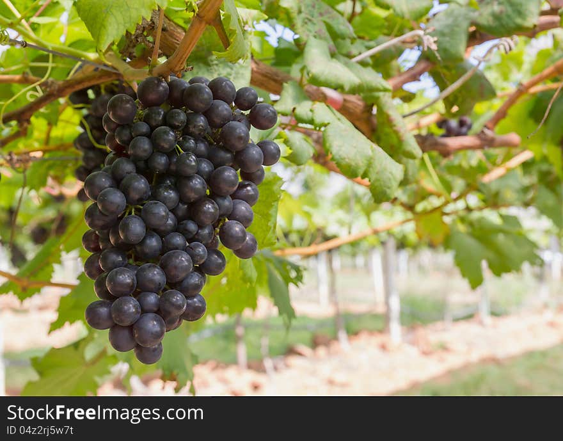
Find which of the thin twig at pixel (18, 209) and the single grape at pixel (149, 329) lies farther from the camera. Answer in a sentence.
Depth comparison of the thin twig at pixel (18, 209) and the single grape at pixel (149, 329): the farther is the thin twig.
From where this photo was taken, how far away is the spot at pixel (157, 143)? Answer in a sentence.
The distance from the camera to the spot at pixel (157, 143) is 449 millimetres.
How far is the bunch of grapes at pixel (171, 203) from where the picture was taken? Answer in a sentence.
From the look of it, the bunch of grapes at pixel (171, 203) is 446 millimetres from the camera.
Please give distance of the thin twig at pixel (18, 209) from the single grape at pixel (149, 329). Answer in a sentence.
Going straight from the thin twig at pixel (18, 209) to the single grape at pixel (149, 329) covers 250 millimetres.
Say the depth of the spot at pixel (154, 274). Answer in a sentence.
The picture puts the spot at pixel (154, 274) at a depth of 432 millimetres.
Please estimate how far the bunch of grapes at pixel (171, 203) lies from the spot at pixel (157, 177). Answer in a sentence.
The direct distance between the bunch of grapes at pixel (171, 203) and the spot at pixel (157, 177) works out to 23 millimetres.
